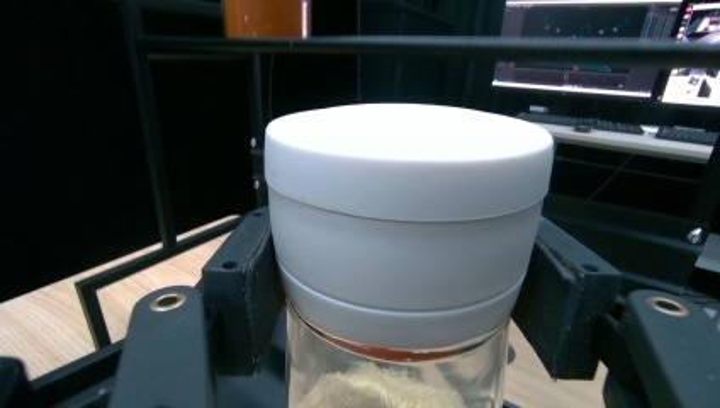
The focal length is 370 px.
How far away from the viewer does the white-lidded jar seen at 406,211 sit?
5.6 centimetres

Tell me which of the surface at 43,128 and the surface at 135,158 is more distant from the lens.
The surface at 135,158

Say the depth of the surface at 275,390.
26.8 centimetres

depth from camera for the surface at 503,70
186.4 centimetres

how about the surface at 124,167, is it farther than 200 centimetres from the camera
No

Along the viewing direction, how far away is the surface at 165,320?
6.0 centimetres

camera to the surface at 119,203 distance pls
114.4 centimetres

